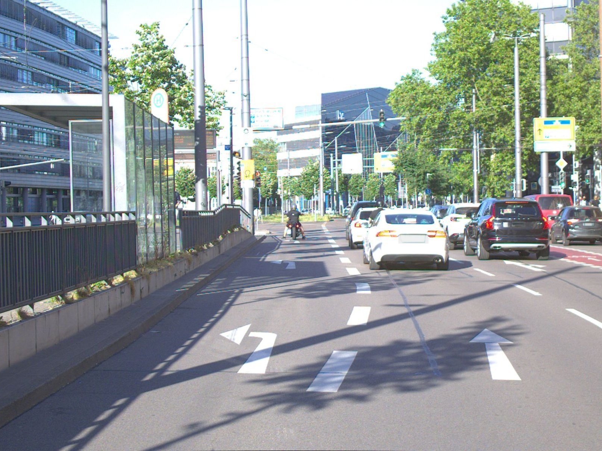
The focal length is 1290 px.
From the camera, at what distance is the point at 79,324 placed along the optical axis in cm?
1337

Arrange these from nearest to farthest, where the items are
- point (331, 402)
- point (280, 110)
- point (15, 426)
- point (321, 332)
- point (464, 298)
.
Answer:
point (15, 426) < point (331, 402) < point (321, 332) < point (464, 298) < point (280, 110)

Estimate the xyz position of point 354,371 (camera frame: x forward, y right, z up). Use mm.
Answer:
(11903, 496, -1340)

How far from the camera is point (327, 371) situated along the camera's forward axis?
11934 millimetres

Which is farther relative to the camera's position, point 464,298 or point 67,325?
point 464,298

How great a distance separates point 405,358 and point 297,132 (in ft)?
158

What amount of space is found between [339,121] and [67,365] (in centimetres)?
5535

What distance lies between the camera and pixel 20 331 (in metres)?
10.9

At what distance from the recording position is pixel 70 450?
802 centimetres

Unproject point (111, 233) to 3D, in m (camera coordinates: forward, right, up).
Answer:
(16.12, -2.38, -0.10)

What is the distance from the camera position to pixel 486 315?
18.1 m

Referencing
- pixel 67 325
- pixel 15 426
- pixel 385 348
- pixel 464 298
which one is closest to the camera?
pixel 15 426

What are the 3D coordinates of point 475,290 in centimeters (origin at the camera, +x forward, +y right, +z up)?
(2307, 312, -116)

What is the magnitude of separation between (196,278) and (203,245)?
487cm

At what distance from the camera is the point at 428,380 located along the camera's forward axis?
11.4 metres

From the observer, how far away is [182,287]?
848 inches

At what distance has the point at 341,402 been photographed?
10187mm

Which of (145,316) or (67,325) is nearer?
(67,325)

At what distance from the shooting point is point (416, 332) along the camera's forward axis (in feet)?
51.8

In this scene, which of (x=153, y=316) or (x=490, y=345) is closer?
(x=490, y=345)

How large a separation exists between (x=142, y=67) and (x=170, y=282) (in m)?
12.2

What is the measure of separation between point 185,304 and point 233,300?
5.50ft

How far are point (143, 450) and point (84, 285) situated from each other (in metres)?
6.52
